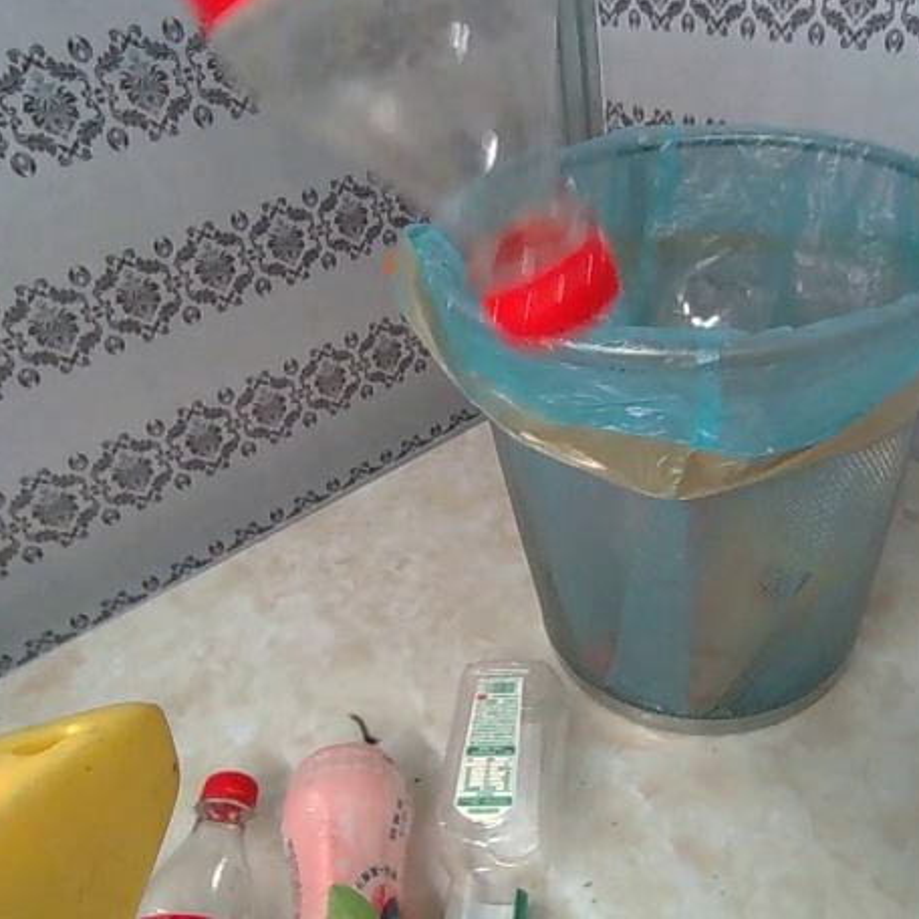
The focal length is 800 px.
Which side should I shove the red-labelled bottle seen at column 204, row 879 from, left or right, so it slides out of the frame across the more distant side edge?
Options: right | left
left
Drawing a vertical line through the pink bottle seen at column 347, row 809, how many of the red-labelled bottle seen at column 204, row 879 and the pink bottle seen at column 347, row 809 lie strictly to its right in the picture: one or none?
Options: none | one
none
